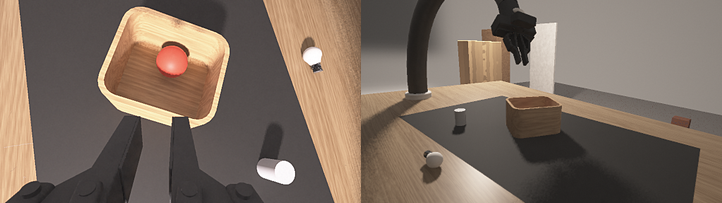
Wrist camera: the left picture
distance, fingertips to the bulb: 12.5 inches
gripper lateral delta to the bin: left: 1.5 inches
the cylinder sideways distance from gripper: right: 5.2 inches
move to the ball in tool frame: right: 0.1 inches, up: 0.0 inches, forward: 5.9 inches
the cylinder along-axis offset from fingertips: 3.5 inches
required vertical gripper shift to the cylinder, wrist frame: down: 4.7 inches
